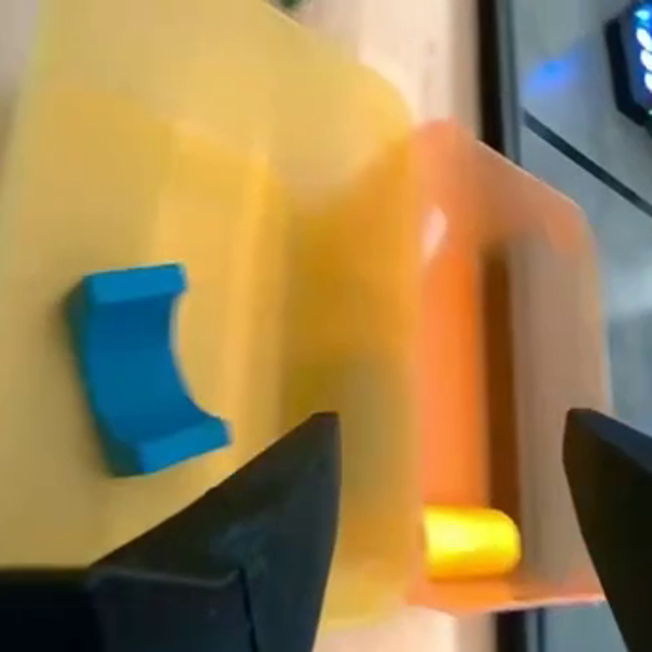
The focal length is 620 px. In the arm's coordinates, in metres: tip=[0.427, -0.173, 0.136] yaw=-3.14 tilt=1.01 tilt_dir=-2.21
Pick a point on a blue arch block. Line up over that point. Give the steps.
Blue arch block: at (143, 367)
Going straight down, the gripper lands at: (134, 512)
Offset right in the image ~ -0.011 m
Offset up in the image ~ 0.043 m
Image right, in the arm's axes = (cos(yaw), sin(yaw)) = (cos(-3.14), sin(-3.14)) = (-1.000, -0.002)
Image up, in the arm's axes = (-sin(yaw), cos(yaw)) = (0.002, -1.000)
Move = offset right * image right + offset up * image up = -0.011 * (-1.000, -0.002) + 0.043 * (0.002, -1.000) = (0.011, -0.043) m
Goal = tip + move = (0.427, -0.173) + (0.011, -0.043) = (0.438, -0.216) m
Length of the move = sqrt(0.011**2 + (-0.043)**2) = 0.044 m
Lined up before moving (within 0.02 m)? 0.044 >= 0.02, so no
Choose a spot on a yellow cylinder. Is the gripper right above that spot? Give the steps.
Yellow cylinder: at (470, 538)
Going straight down, the gripper lands at: (134, 512)
Offset right in the image ~ 0.130 m
Offset up in the image ~ -0.002 m
Image right, in the arm's axes = (cos(yaw), sin(yaw)) = (cos(-3.14), sin(-3.14)) = (-1.000, -0.002)
Image up, in the arm's axes = (-sin(yaw), cos(yaw)) = (0.002, -1.000)
Move = offset right * image right + offset up * image up = 0.130 * (-1.000, -0.002) + (-0.002) * (0.002, -1.000) = (-0.130, 0.002) m
Goal = tip + move = (0.427, -0.173) + (-0.130, 0.002) = (0.297, -0.171) m
Length of the move = sqrt((-0.130)**2 + 0.002**2) = 0.130 m
Lined up (within 0.02 m)? 0.130 >= 0.02, so no
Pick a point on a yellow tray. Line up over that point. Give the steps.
Yellow tray: at (160, 249)
Going straight down, the gripper lands at: (134, 512)
Offset right in the image ~ -0.007 m, after correcting for the viewing angle (in raw pixels, the point is right of the landing spot)
Offset up in the image ~ 0.092 m
Image right, in the arm's axes = (cos(yaw), sin(yaw)) = (cos(-3.14), sin(-3.14)) = (-1.000, -0.002)
Image up, in the arm's axes = (-sin(yaw), cos(yaw)) = (0.002, -1.000)
Move = offset right * image right + offset up * image up = -0.007 * (-1.000, -0.002) + 0.092 * (0.002, -1.000) = (0.007, -0.092) m
Goal = tip + move = (0.427, -0.173) + (0.007, -0.092) = (0.434, -0.265) m
Length of the move = sqrt(0.007**2 + (-0.092)**2) = 0.092 m
Lined up before moving (within 0.02 m)? 0.092 >= 0.02, so no
